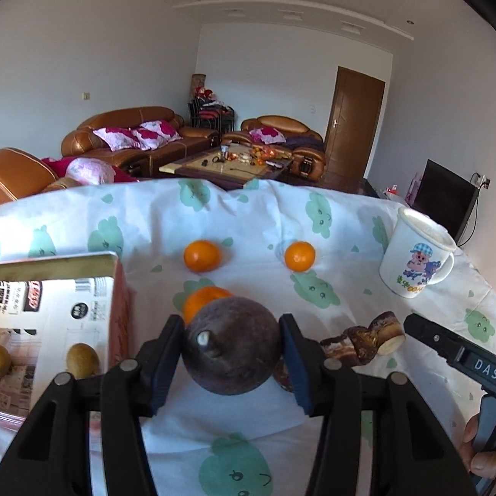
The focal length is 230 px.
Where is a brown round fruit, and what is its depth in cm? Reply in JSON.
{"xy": [81, 359], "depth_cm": 12.8}
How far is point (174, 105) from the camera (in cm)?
324.6
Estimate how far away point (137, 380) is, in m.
0.07
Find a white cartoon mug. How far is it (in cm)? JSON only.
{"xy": [418, 259], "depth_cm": 21.4}
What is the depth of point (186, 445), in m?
0.11
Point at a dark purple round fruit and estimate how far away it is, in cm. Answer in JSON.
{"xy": [232, 350], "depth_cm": 9.0}
